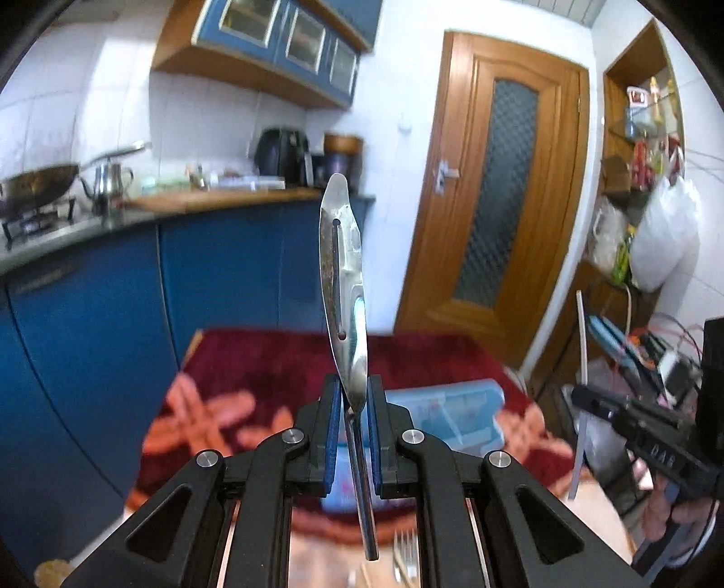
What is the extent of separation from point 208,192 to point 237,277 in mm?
275

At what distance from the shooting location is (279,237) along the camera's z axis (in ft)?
2.994

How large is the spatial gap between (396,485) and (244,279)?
843 mm

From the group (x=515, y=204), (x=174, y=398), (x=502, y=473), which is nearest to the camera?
(x=502, y=473)

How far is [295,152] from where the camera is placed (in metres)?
1.054

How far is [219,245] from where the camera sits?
67.7cm

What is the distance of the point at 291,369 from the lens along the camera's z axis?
41.2cm

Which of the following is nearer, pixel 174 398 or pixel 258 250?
pixel 174 398

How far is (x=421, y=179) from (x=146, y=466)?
1.579m

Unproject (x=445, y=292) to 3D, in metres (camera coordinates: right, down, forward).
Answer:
(0.492, -0.093, 1.494)

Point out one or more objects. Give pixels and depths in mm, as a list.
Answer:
- steel slotted spatula [342, 276]: 116 mm

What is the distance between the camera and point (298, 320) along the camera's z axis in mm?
1224

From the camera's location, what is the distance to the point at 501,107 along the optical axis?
1.004 m

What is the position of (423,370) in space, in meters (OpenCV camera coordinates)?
(0.113, 0.103, 0.456)

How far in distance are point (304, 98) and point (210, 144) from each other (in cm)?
59.0

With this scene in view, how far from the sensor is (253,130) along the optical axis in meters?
1.138

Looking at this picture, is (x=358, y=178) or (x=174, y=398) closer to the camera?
(x=174, y=398)

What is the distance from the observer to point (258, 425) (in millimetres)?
306
